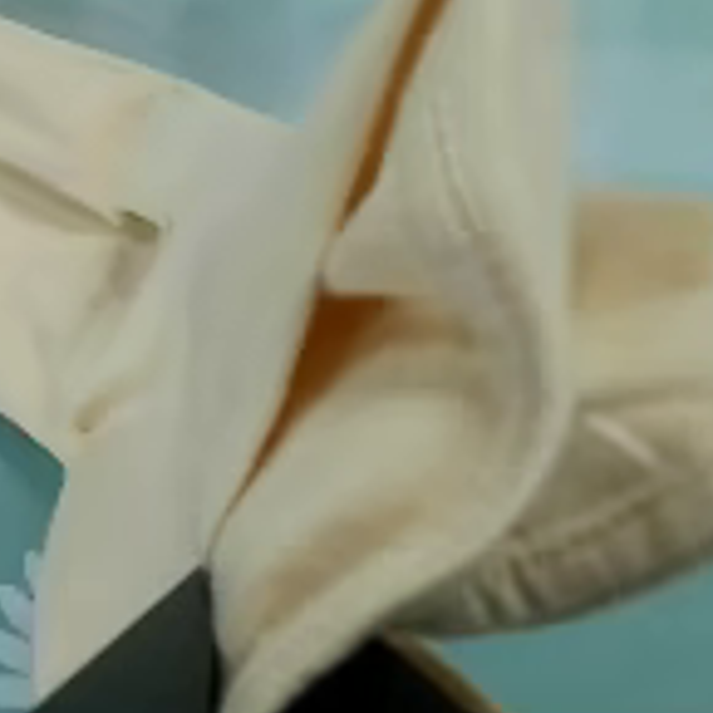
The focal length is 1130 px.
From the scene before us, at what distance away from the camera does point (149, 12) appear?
39.9 centimetres

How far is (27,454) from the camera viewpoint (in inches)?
16.77

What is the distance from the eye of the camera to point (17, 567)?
433 millimetres

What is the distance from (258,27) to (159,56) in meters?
0.038

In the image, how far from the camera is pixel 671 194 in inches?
14.15

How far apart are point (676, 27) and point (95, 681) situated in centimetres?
28.9

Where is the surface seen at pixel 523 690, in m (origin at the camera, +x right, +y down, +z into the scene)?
(0.055, 0.111, 0.380)

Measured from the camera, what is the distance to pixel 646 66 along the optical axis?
0.359 m

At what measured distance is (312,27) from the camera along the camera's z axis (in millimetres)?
384

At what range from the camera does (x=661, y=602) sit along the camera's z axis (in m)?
0.368

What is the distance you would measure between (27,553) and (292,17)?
0.225 meters

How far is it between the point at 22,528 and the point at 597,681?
0.219m

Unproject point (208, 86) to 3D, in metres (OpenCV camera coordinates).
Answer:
(-0.052, -0.095, 0.394)

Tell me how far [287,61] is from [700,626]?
8.97 inches

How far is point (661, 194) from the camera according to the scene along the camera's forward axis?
360 mm

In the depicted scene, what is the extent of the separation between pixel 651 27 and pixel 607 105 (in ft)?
0.085

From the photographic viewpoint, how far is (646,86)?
359 millimetres

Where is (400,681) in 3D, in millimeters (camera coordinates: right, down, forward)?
(5, 41, 143)
